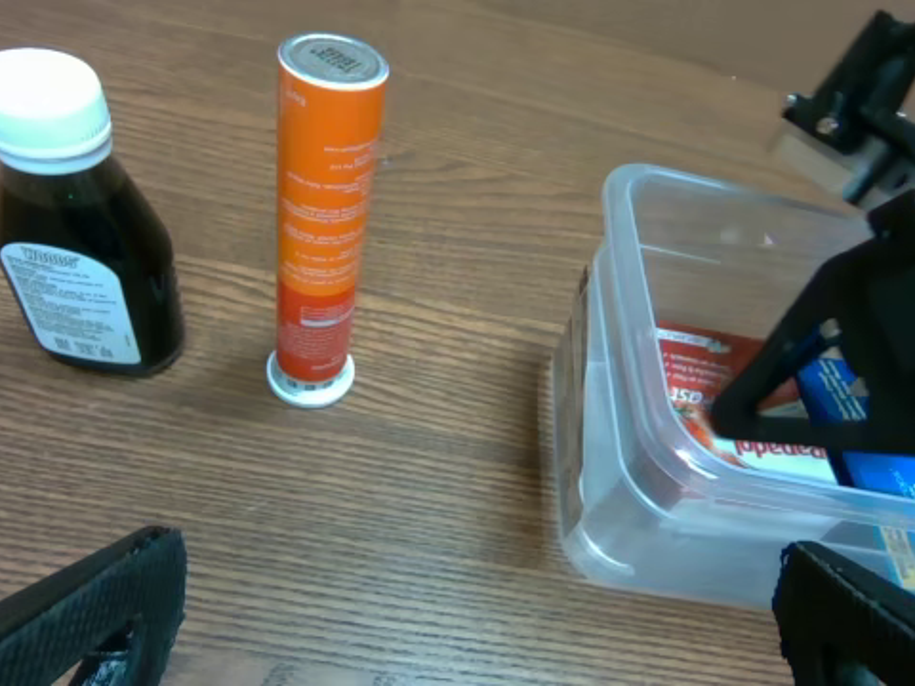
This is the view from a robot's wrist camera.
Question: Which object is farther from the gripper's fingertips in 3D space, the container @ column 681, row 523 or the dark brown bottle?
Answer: the dark brown bottle

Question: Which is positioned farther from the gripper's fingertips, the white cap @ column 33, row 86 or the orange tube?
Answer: the white cap

